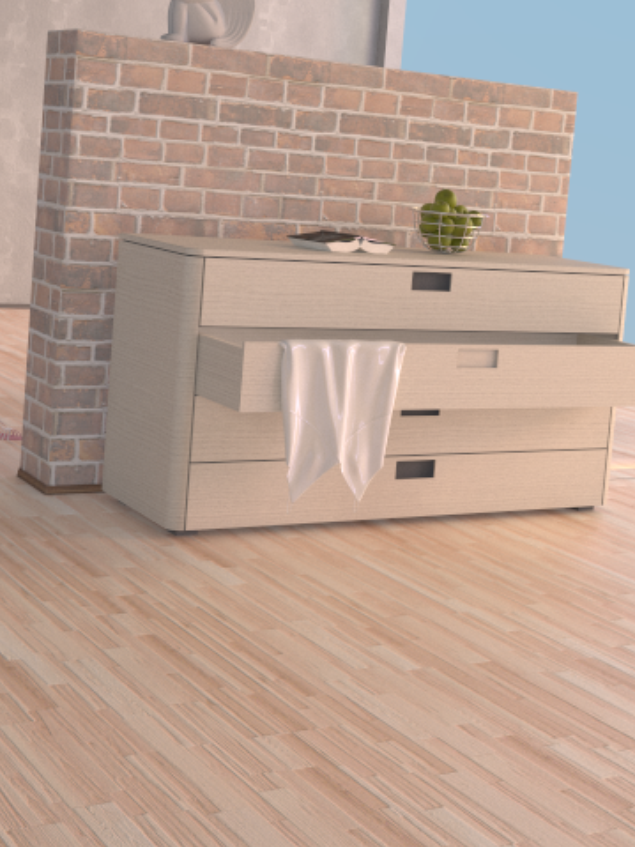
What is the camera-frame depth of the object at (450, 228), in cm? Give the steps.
Edge pixels: (417, 224), (481, 224)
True size parallel to the image plane ≈ 15.8 cm
Apparent size = 481 − 417 = 64 px
Focal length ≈ 1570 px
Depth = focal length × true size / apparent size = 1570 × 15.8 / 64 = 387.6 cm
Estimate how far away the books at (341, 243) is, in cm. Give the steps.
Edge pixels: (289, 236), (391, 248)
True size parallel to the image plane ≈ 23.7 cm
Apparent size = √((391 − 289)² + (248 − 236)²) = 103 px
Depth = focal length × true size / apparent size = 1570 × 23.7 / 103 = 361.3 cm
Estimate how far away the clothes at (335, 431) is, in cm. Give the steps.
Edge pixels: (355, 340), (356, 503)
True size parallel to the image plane ≈ 33.6 cm
Apparent size = √((356 − 355)² + (503 − 340)²) = 163 px
Depth = focal length × true size / apparent size = 1570 × 33.6 / 163 = 323.6 cm
